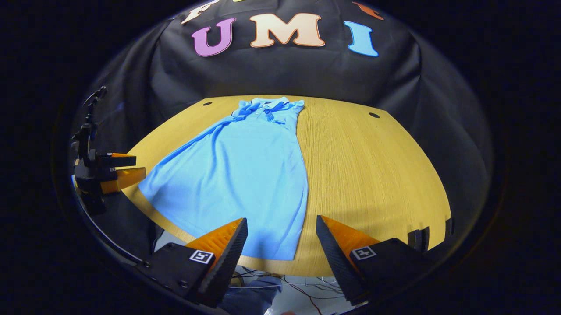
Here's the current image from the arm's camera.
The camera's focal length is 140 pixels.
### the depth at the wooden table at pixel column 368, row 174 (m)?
That's 0.258 m.

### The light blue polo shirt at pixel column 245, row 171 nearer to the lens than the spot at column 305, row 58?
Yes

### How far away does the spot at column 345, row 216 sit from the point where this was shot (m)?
The camera is 0.195 m from the spot at column 345, row 216.

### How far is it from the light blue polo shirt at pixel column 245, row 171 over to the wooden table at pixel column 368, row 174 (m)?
Roughly 0.258 m.

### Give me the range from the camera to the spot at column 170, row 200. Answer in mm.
The camera is 212 mm from the spot at column 170, row 200.

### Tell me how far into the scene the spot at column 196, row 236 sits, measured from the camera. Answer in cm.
Close to 16.6 cm.

